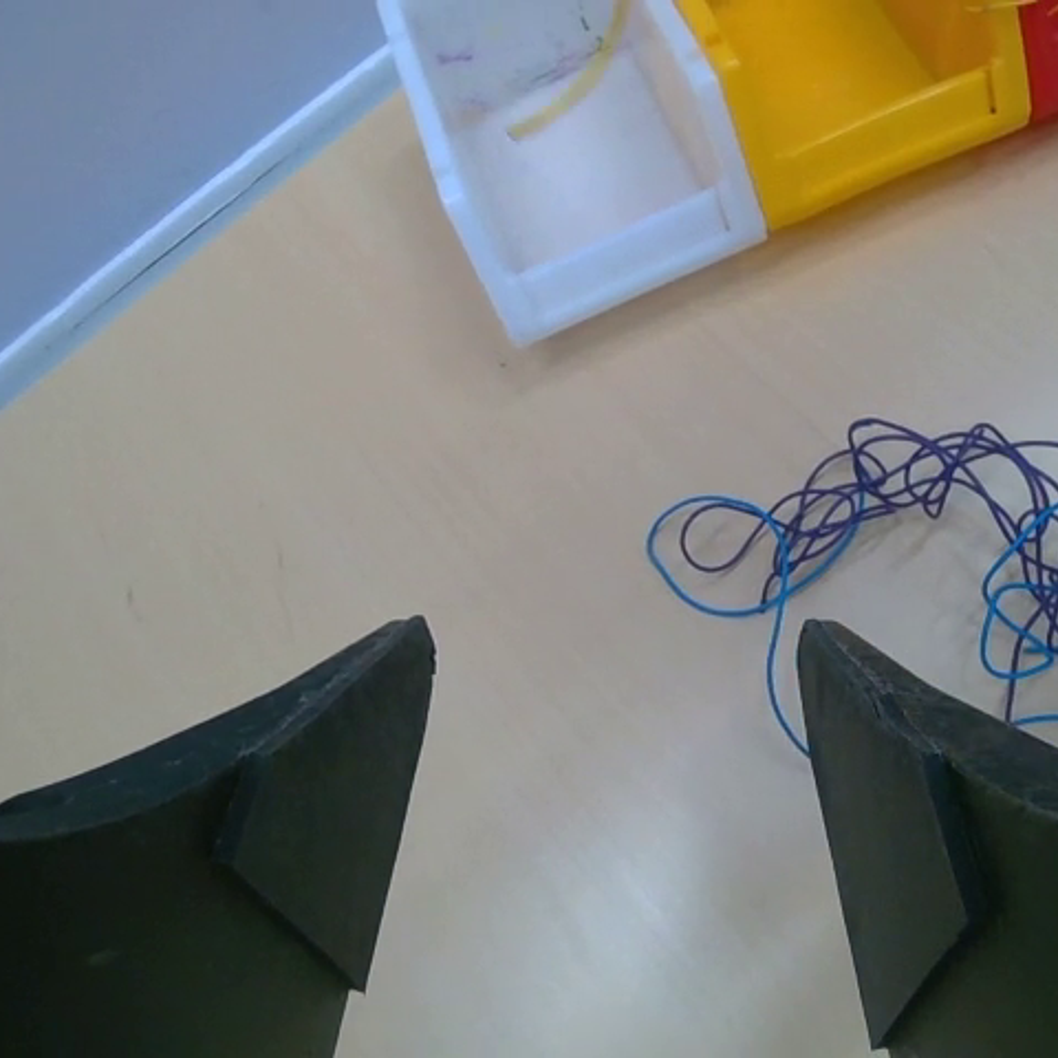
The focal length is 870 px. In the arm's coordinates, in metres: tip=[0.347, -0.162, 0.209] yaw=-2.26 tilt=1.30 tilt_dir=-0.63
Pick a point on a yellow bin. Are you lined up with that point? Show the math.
Yellow bin: at (851, 93)
Going straight down, the gripper lands at: (745, 781)
Gap right in the image: about 0.071 m
Gap up in the image: about 0.318 m
Image right, in the arm's axes = (cos(yaw), sin(yaw)) = (cos(-2.26), sin(-2.26)) = (-0.636, -0.772)
Image up, in the arm's axes = (-sin(yaw), cos(yaw)) = (0.772, -0.636)
Move = gap right * image right + gap up * image up = 0.071 * (-0.636, -0.772) + 0.318 * (0.772, -0.636) = (0.200, -0.257) m
Goal = tip + move = (0.347, -0.162) + (0.200, -0.257) = (0.547, -0.419) m
Distance to move = sqrt(0.200^2 + (-0.257)^2) = 0.326 m
Lined up (within 0.02 m)? 0.326 >= 0.02, so no
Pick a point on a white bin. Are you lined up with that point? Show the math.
White bin: at (578, 214)
Going straight down, the gripper lands at: (745, 781)
Gap right in the image: about -0.066 m
Gap up in the image: about 0.272 m
Image right, in the arm's axes = (cos(yaw), sin(yaw)) = (cos(-2.26), sin(-2.26)) = (-0.636, -0.772)
Image up, in the arm's axes = (-sin(yaw), cos(yaw)) = (0.772, -0.636)
Move = gap right * image right + gap up * image up = -0.066 * (-0.636, -0.772) + 0.272 * (0.772, -0.636) = (0.252, -0.122) m
Goal = tip + move = (0.347, -0.162) + (0.252, -0.122) = (0.599, -0.284) m
Distance to move = sqrt(0.252^2 + (-0.122)^2) = 0.280 m
Lined up (within 0.02 m)? 0.280 >= 0.02, so no
